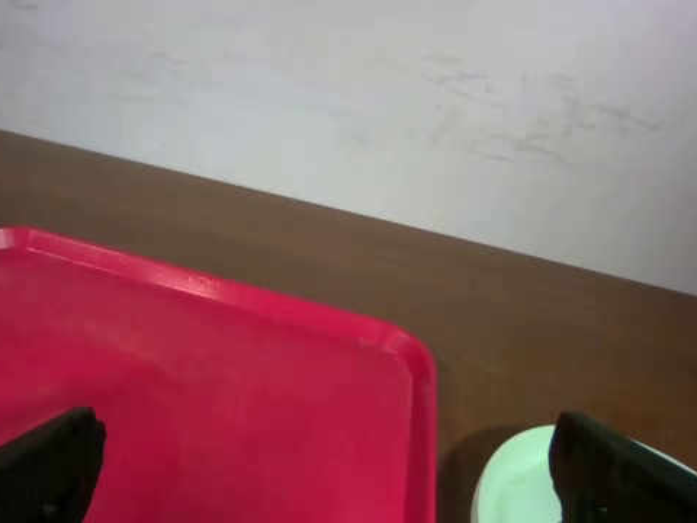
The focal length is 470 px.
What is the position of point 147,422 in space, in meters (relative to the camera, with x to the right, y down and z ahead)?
(-0.124, 0.099, 0.284)

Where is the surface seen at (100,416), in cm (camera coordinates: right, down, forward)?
(-15.2, 9.5, 28.0)

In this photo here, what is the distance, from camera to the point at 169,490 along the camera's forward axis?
249 millimetres

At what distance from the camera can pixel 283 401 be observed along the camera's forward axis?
0.321 meters

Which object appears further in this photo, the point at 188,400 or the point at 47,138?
the point at 47,138

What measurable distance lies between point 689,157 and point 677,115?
52 millimetres

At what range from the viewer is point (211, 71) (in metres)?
0.583

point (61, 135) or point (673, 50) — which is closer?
point (673, 50)

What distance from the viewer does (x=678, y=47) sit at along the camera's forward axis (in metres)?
0.502

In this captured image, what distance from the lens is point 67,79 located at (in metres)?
0.612

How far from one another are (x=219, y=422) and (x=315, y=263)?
0.762 ft

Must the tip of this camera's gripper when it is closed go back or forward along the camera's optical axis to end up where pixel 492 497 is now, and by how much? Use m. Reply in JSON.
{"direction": "forward", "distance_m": 0.182}

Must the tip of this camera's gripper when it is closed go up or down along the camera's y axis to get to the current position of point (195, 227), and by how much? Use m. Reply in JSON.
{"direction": "up", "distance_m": 0.073}

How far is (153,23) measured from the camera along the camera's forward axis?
56.6 cm

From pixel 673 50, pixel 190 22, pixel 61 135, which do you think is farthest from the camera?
pixel 61 135

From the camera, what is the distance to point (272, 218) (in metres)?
0.575

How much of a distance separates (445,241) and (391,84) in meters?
0.205

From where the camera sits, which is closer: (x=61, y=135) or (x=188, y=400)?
(x=188, y=400)

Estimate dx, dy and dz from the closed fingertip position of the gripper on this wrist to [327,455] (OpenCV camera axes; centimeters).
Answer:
(-0.8, 8.5, 19.6)

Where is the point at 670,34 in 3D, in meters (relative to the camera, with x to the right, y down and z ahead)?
(0.330, -0.234, 0.497)

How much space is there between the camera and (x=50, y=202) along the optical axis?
1.644 feet

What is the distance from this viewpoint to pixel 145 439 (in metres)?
0.273

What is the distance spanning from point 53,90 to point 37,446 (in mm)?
706

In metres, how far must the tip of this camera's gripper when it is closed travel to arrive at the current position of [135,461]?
0.216

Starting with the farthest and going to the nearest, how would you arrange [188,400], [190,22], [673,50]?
1. [190,22]
2. [673,50]
3. [188,400]

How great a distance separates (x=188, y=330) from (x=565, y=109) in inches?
18.57

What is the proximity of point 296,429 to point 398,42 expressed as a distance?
437mm
